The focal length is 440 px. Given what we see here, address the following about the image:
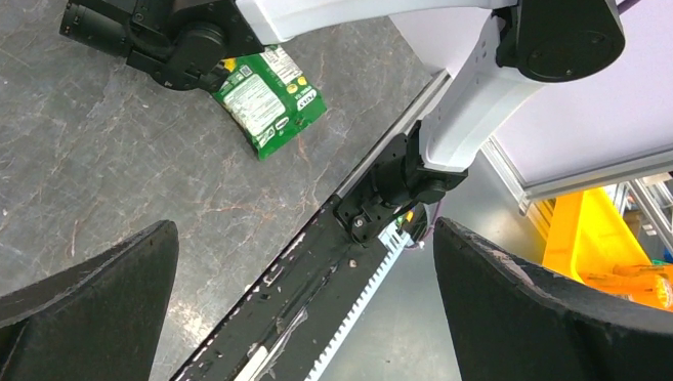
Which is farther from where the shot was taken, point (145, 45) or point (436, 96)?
point (436, 96)

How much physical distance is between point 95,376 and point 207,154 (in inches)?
16.66

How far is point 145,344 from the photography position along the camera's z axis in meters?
0.118

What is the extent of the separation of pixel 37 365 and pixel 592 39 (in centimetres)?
33.2

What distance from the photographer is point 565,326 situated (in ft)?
0.249

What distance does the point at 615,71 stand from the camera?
674 millimetres

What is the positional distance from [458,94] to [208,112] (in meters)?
0.279

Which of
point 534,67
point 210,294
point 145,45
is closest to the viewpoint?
point 534,67

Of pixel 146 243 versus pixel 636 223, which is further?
pixel 636 223

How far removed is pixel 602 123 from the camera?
28.90 inches

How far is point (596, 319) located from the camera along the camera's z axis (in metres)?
0.072

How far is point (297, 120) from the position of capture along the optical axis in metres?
0.559

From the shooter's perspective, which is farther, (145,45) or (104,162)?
(104,162)

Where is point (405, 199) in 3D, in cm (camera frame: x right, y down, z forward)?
(9.0, 1.1, 59.7)

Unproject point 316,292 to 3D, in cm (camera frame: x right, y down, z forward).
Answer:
(-2.6, 12.2, 53.6)

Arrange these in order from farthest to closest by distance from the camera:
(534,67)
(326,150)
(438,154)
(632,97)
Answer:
(632,97) > (326,150) > (438,154) > (534,67)

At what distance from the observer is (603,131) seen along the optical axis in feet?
2.431

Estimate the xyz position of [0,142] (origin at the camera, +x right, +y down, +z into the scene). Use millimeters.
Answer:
(-301, -42, 373)

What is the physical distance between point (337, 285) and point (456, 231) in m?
0.441

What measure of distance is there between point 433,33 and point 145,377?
30.87 inches

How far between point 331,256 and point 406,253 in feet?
0.442

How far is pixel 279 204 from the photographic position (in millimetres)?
539

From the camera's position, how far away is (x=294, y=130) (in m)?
0.558
